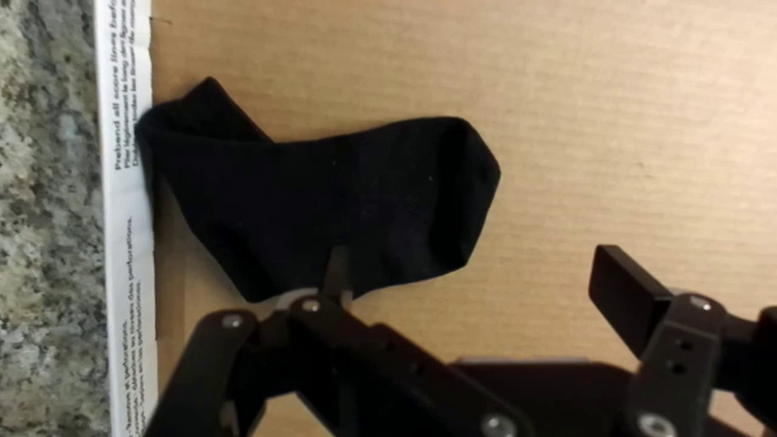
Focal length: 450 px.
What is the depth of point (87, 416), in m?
0.233
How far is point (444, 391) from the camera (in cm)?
7.8
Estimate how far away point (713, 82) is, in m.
0.230
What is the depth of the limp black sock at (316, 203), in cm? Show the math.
Real size ≈ 14.8 cm
Opposite edges: (166, 179), (481, 230)
Size in the image = √((481 - 166)² + (230 - 179)²) = 319 px
Distance from the camera = focal length · real size / size in the image = 450 · 14.8 / 319 = 20.9 cm
